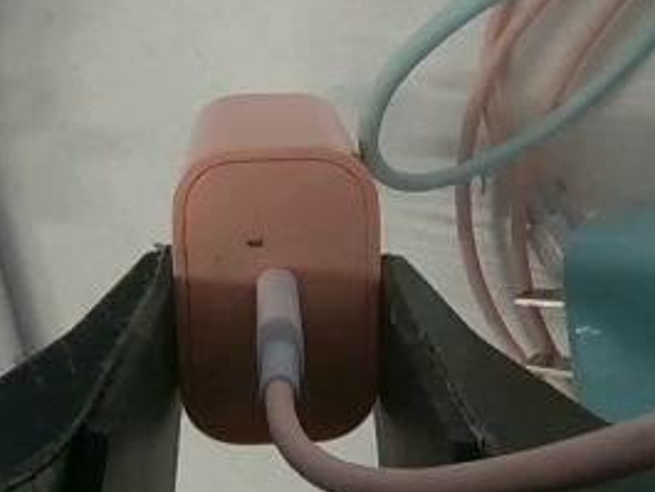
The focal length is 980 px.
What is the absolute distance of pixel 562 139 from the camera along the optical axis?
0.587 ft

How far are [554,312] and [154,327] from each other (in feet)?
0.33

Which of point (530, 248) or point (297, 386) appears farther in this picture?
point (530, 248)

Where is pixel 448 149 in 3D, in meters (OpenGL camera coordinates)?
(0.024, 0.019, -0.195)

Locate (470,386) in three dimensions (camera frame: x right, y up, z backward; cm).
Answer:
(1.3, -1.3, -9.4)

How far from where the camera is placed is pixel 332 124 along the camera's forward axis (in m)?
0.14

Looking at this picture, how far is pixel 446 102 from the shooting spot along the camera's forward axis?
19.2cm

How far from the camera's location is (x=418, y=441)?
88 millimetres

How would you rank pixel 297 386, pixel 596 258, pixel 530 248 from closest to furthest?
pixel 297 386 < pixel 596 258 < pixel 530 248

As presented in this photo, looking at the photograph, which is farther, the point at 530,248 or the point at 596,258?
the point at 530,248

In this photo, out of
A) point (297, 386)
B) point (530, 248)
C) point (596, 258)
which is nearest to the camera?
point (297, 386)

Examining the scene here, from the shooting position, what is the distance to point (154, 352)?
0.11 metres

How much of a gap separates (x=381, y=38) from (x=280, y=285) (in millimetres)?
87

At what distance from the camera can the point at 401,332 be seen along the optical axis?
11.1cm

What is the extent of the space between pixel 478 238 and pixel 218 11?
0.267 ft

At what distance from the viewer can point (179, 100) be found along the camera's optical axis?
0.785 feet

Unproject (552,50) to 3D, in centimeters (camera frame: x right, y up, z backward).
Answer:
(4.1, 3.5, -17.5)

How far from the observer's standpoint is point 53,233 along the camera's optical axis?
289 mm

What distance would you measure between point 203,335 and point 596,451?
67 mm

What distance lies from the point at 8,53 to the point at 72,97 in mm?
31

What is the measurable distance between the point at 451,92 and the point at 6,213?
0.554 feet

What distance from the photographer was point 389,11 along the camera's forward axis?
0.19m
